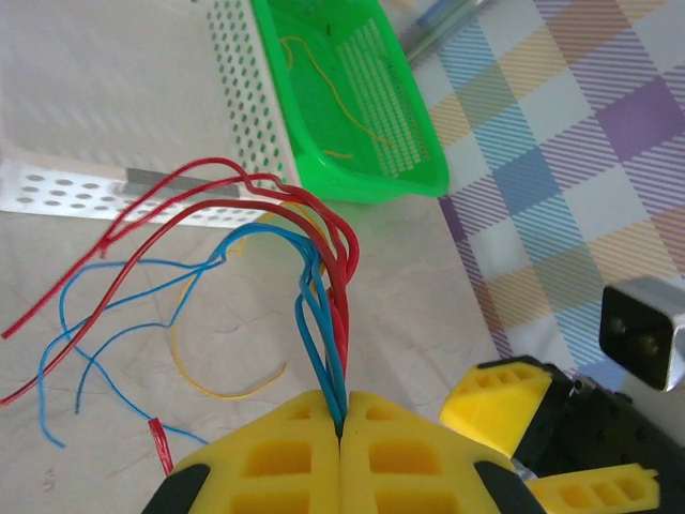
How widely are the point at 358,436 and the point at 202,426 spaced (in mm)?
275

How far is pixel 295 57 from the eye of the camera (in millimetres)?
579

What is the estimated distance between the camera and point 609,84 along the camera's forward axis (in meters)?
0.619

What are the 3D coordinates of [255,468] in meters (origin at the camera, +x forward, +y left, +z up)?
(0.070, 0.014, -0.035)

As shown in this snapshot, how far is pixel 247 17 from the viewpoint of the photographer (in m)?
0.414

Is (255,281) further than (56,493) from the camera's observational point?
Yes

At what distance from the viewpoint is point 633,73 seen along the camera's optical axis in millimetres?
599

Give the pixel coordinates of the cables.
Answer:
(321, 246)

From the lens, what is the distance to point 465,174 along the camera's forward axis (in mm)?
777

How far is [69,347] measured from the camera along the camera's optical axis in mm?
268

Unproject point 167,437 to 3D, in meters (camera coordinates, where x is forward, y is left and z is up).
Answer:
(0.289, 0.117, -0.124)

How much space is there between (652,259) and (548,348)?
0.201m

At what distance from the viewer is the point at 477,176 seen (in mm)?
761

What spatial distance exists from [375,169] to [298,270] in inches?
9.07

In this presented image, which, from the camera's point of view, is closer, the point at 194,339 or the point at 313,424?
the point at 313,424

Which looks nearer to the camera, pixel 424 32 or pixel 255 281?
pixel 255 281

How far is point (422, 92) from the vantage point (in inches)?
32.80

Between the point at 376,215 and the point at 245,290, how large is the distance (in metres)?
0.252
